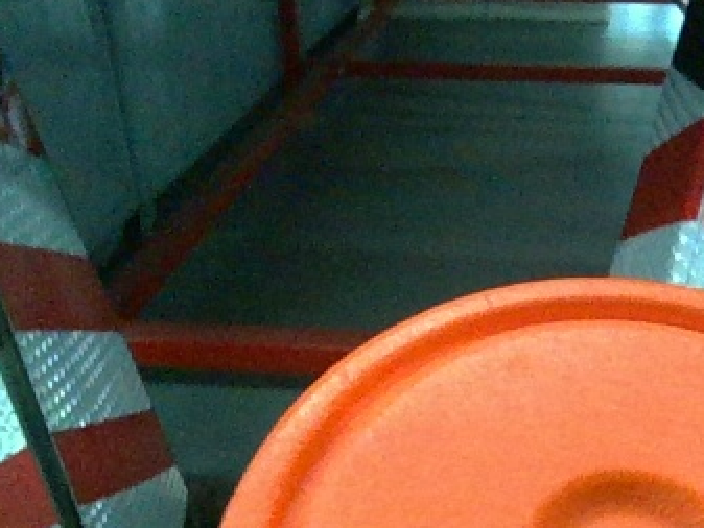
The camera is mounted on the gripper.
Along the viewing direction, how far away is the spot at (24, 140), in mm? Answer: 586 mm
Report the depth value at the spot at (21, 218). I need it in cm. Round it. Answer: 57 cm
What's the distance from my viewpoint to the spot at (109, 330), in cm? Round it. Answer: 66 cm
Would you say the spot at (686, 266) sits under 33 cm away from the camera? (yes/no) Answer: no
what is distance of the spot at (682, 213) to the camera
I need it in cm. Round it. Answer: 50 cm
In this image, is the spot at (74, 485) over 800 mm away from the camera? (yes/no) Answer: no
